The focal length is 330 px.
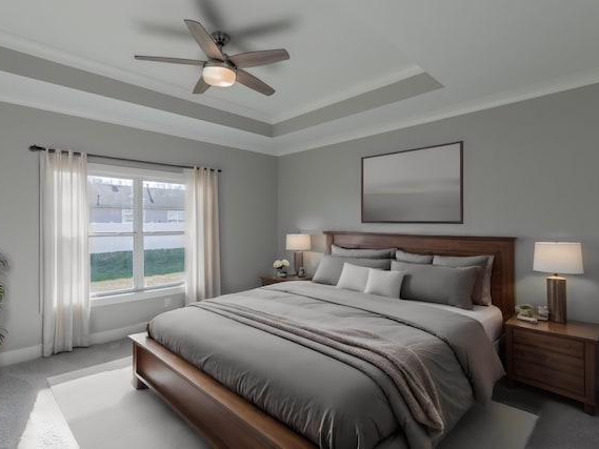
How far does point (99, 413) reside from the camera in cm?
237

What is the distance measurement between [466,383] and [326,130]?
129 inches

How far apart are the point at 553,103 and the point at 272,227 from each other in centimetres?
384

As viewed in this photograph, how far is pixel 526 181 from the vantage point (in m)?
3.16

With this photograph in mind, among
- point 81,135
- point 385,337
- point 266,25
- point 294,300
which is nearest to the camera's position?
point 385,337

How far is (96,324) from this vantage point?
3.71m

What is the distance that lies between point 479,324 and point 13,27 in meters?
4.30

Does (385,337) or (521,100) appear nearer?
(385,337)

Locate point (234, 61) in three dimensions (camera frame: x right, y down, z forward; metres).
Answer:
(-0.49, -1.22, 2.45)

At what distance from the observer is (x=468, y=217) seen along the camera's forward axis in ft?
11.6

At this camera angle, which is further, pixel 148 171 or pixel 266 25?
pixel 148 171

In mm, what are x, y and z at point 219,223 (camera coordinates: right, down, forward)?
(-1168, -15, 4754)

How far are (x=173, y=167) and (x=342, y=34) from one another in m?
2.66

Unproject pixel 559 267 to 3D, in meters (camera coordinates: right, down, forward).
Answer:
(2.04, 0.34, 2.66)

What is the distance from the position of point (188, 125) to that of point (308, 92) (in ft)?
5.13

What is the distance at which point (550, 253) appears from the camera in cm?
272

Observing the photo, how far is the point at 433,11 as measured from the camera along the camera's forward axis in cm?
203

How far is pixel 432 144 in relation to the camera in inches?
148

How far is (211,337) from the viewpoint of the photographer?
2216 millimetres

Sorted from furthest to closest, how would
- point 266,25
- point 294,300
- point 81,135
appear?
point 81,135 > point 294,300 > point 266,25

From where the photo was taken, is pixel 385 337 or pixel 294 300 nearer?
pixel 385 337

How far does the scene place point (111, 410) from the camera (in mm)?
2410

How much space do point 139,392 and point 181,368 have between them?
2.77 ft
